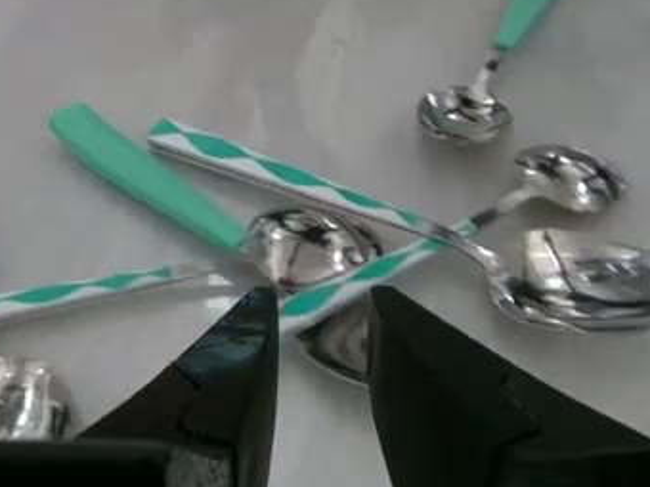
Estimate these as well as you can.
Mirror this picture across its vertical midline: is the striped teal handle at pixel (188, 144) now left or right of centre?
Right.

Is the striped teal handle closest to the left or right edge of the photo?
Left.

